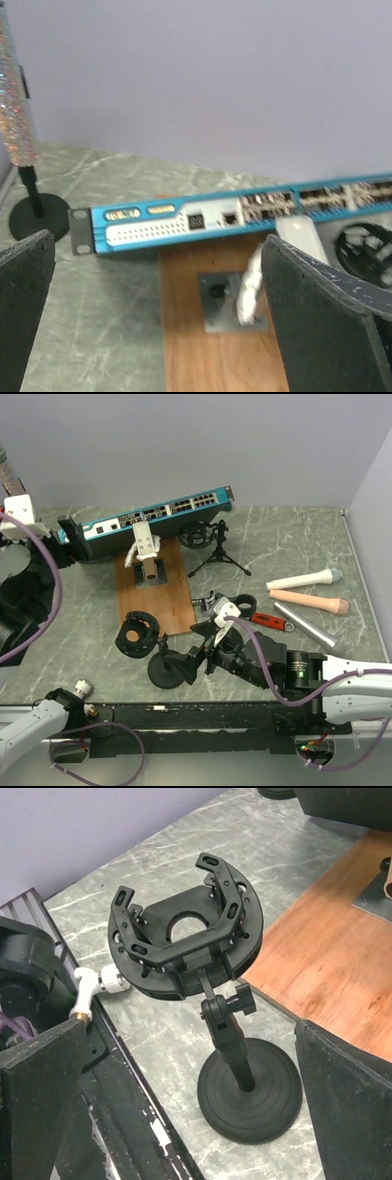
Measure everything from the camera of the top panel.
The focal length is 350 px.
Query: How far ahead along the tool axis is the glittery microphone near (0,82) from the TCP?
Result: 23.8 centimetres or so.
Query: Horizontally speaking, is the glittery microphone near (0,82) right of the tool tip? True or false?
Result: false
